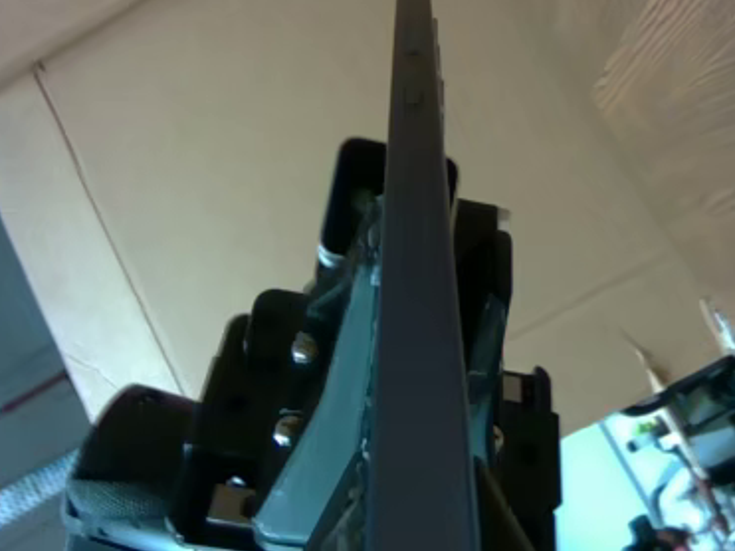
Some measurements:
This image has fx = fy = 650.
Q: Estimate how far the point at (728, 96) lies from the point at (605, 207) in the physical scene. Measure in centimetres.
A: ~41.1 centimetres.
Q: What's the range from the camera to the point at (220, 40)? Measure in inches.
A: ~33.5 inches.
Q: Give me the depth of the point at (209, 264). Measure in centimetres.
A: ~86.8 centimetres.
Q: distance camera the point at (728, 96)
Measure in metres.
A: ~0.420 metres.
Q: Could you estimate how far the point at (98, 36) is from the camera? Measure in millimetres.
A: ~876 millimetres.
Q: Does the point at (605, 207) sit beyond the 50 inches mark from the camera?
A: No.
